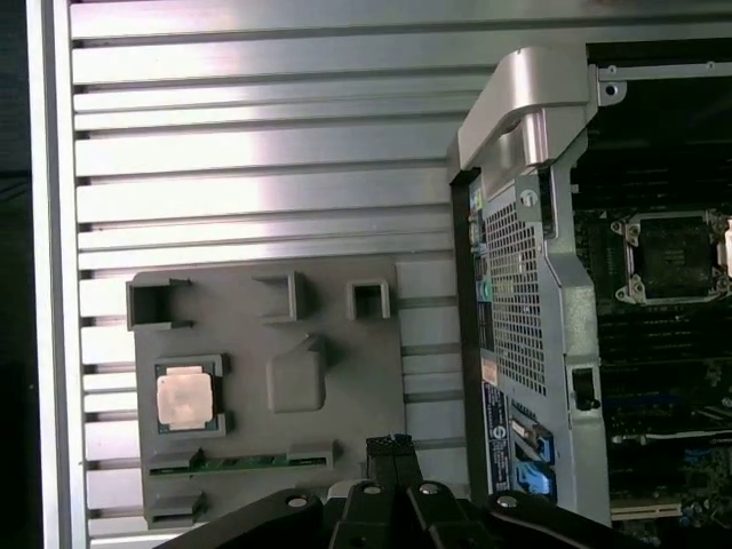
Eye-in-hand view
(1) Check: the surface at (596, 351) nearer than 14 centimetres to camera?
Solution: no
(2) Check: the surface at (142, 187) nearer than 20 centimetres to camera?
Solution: no
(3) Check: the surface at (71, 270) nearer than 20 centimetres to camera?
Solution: no
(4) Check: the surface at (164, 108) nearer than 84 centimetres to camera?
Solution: yes
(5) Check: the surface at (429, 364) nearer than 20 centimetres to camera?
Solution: no
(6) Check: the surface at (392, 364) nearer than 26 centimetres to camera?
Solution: no
